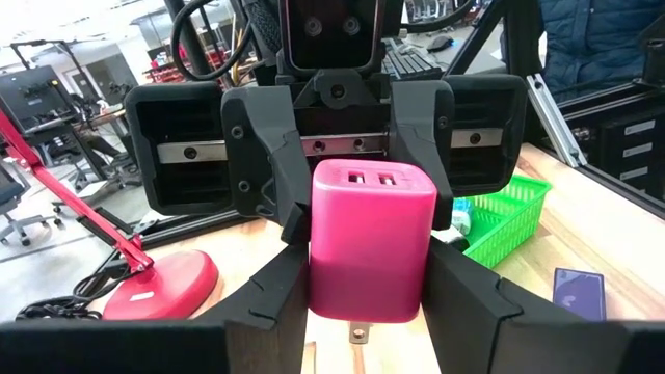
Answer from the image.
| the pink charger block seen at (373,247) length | 4.5 centimeters |
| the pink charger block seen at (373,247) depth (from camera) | 8.6 centimeters |
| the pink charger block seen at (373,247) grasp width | 3.1 centimeters |
